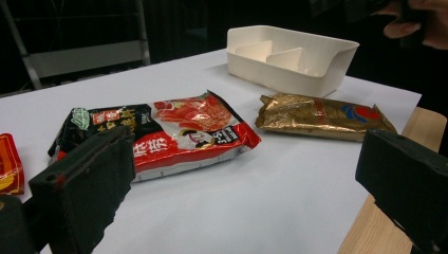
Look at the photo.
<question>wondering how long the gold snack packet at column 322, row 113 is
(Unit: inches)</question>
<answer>Approximately 7.3 in.</answer>
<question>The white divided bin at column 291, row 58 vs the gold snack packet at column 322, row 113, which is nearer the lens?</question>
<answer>The gold snack packet.</answer>
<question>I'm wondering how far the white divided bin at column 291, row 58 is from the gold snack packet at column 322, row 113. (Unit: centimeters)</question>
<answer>Approximately 20.9 cm.</answer>
